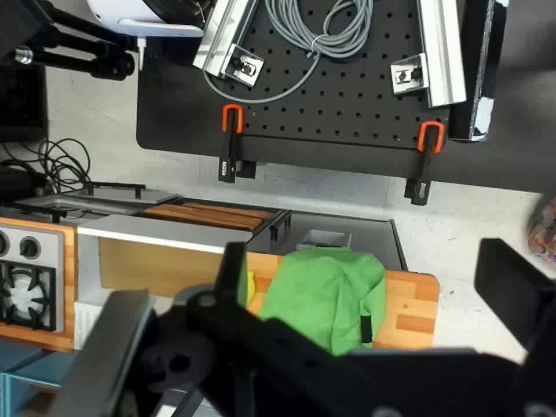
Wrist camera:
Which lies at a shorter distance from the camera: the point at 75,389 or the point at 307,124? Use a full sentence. The point at 75,389 and the point at 307,124 differ in depth, and the closer of them is the point at 75,389.
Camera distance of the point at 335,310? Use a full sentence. Measured from the camera, the point at 335,310 is 765 mm away.
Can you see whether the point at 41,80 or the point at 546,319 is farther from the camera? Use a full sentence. As for the point at 41,80 and the point at 546,319, the farther away is the point at 41,80.
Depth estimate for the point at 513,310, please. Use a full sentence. The point at 513,310 appears at a camera distance of 133 mm.
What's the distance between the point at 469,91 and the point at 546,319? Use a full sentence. distance from the point at 469,91 to the point at 546,319 is roughly 461 mm
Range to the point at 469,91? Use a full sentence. By my estimate, the point at 469,91 is 495 mm from the camera.
